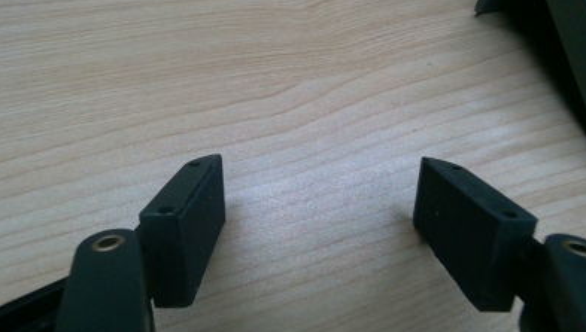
depth check: the spot at pixel (105, 63) vs the spot at pixel (452, 194), which is farther
Use a full sentence.
Answer:
Depth comparison of the spot at pixel (105, 63) and the spot at pixel (452, 194): the farther is the spot at pixel (105, 63).
Based on this photo, what's the distance between the spot at pixel (452, 194) and the spot at pixel (373, 166)? No need to be exact. Use a full sentence.
Answer:
In the real scene, the spot at pixel (452, 194) and the spot at pixel (373, 166) are separated by 44 mm, point to point.
Would the spot at pixel (349, 177) be farther from the viewpoint than the spot at pixel (212, 224)? Write 1 for yes and 0 for no.
Answer:
1
Find the real distance, not the image one, between the spot at pixel (43, 21) and the spot at pixel (38, 45). No need to be exact. Use a full sentence.
Answer:
The distance separating the spot at pixel (43, 21) and the spot at pixel (38, 45) is roughly 17 mm.
Work out how far the spot at pixel (38, 45) is from the camera's viewpoint. No need to be exact. Use a full sentence.
Answer:
The z-distance from the camera to the spot at pixel (38, 45) is 144 mm.
The spot at pixel (373, 166) is less than 300 mm from camera, true? Write 1 for yes and 0 for no.
Answer:
1
Along the viewing direction, how far away is the spot at pixel (43, 21)? No need to be exact. Use a full sentence.
Answer:
The spot at pixel (43, 21) sits 152 mm from the camera.
